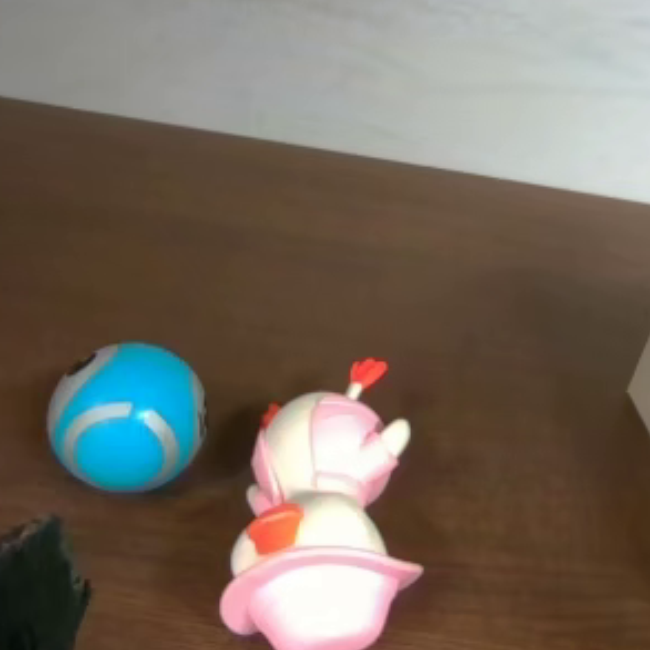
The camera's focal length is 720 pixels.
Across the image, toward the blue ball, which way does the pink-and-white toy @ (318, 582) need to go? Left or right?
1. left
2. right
1
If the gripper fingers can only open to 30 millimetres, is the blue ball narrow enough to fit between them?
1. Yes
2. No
2
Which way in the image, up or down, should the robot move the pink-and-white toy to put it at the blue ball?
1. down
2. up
2
